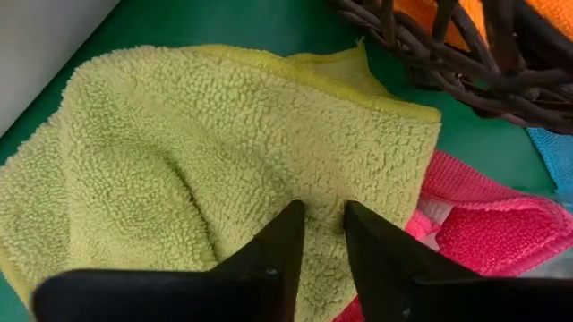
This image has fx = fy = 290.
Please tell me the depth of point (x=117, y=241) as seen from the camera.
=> 11.3 cm
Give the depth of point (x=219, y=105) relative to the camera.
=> 10.4 cm
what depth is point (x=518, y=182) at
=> 17.7 cm
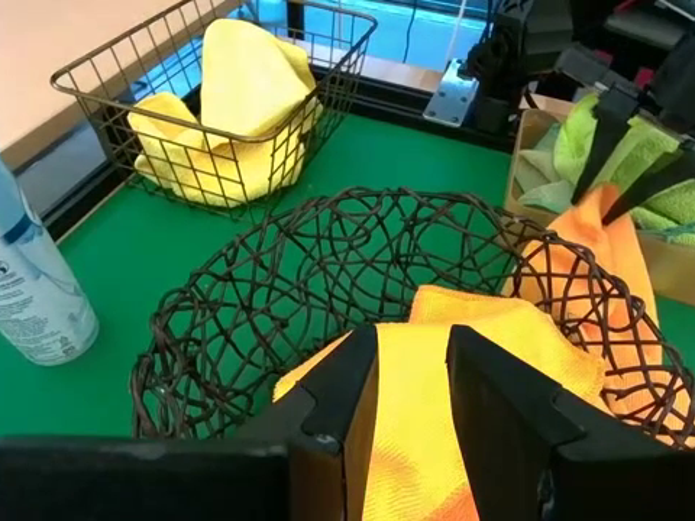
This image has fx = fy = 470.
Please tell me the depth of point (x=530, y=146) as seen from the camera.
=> 56.3 cm
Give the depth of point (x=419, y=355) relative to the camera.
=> 23.7 cm
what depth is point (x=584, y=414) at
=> 6.4 cm
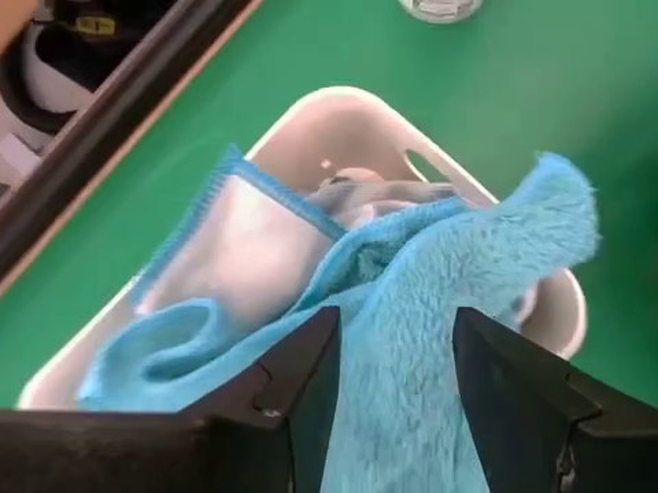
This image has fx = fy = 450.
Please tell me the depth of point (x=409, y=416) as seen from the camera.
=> 11.9 cm
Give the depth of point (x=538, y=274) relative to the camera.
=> 12.6 cm
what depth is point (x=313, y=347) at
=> 8.1 cm
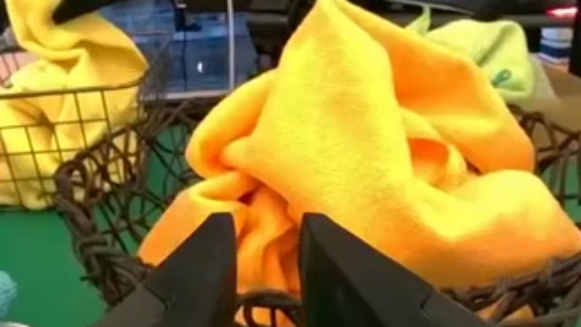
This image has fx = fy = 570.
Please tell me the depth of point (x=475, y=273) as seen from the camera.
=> 27.9 cm
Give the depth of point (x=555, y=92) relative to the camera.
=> 65.3 cm
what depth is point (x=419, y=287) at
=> 7.9 cm
